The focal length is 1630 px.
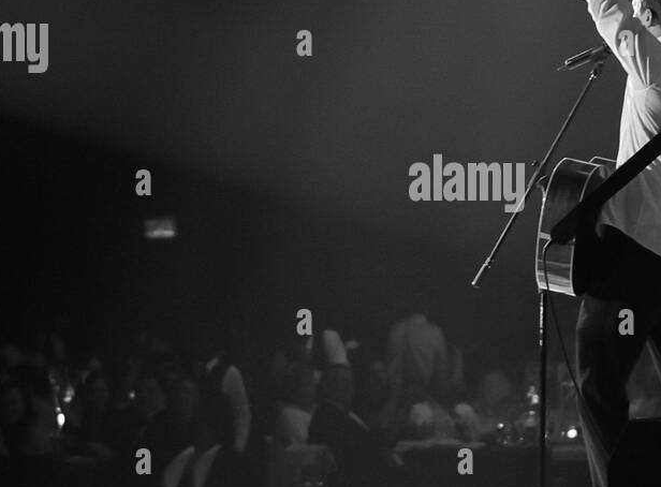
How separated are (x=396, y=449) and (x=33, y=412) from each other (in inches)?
66.2

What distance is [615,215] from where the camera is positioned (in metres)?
3.67

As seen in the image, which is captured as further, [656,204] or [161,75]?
[161,75]

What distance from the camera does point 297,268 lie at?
10391 mm

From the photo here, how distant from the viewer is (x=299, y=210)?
34.0ft

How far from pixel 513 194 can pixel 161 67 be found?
2984 millimetres

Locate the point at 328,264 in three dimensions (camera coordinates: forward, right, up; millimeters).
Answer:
(10296, -9, -132)

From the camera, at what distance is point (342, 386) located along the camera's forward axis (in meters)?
6.65

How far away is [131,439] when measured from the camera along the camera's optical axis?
7335 millimetres

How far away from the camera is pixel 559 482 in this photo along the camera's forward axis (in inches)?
254

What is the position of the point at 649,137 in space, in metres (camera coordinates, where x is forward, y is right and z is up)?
(3.71, 0.74, 0.24)

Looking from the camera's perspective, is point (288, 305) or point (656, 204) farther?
point (288, 305)

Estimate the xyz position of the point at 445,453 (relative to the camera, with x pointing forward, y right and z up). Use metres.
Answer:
(6.52, 0.46, -0.84)

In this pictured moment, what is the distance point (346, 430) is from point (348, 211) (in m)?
3.94

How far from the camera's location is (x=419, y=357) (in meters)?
8.52

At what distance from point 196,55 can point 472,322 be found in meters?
2.28

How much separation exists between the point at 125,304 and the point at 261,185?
4.70 feet

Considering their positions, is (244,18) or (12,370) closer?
(12,370)

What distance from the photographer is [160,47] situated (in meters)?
9.75

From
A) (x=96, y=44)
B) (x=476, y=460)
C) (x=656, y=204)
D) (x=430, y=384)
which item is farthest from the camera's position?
(x=96, y=44)

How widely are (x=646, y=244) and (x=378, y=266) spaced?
21.7 feet

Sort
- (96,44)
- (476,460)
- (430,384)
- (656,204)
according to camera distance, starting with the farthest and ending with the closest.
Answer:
(96,44)
(430,384)
(476,460)
(656,204)

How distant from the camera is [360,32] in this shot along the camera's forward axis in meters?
9.56
